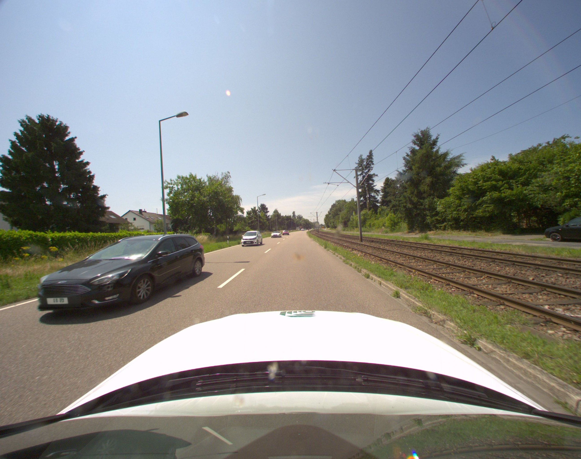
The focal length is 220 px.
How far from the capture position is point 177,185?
3251cm

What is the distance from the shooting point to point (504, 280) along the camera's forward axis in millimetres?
5400

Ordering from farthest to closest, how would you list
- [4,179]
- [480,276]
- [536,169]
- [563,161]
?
[4,179], [536,169], [563,161], [480,276]

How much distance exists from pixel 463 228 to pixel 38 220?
4417 cm

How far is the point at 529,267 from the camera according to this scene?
6524mm

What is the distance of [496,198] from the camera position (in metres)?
18.2

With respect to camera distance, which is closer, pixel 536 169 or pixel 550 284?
pixel 550 284

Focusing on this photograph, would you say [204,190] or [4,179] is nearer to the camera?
[4,179]

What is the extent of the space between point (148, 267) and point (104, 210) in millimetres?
29596

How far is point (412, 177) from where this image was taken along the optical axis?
30757 millimetres

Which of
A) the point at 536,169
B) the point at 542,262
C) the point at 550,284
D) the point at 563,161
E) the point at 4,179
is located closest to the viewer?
the point at 550,284

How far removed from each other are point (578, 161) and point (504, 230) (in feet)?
22.2

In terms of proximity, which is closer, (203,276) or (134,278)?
(134,278)

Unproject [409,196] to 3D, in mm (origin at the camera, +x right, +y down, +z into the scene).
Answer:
(16321, -4427, 30789)

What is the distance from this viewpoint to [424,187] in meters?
29.0

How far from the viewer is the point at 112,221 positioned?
54145 mm

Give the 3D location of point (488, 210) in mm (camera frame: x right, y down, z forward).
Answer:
(17703, -1626, 19880)

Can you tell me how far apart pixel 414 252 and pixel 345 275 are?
6.25 metres

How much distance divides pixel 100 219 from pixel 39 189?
6495 millimetres

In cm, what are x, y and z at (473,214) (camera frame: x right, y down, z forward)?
(1762, -132, 2143)

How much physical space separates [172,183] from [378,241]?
29841 millimetres

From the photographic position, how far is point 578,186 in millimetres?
14015

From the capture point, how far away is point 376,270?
6.85 metres
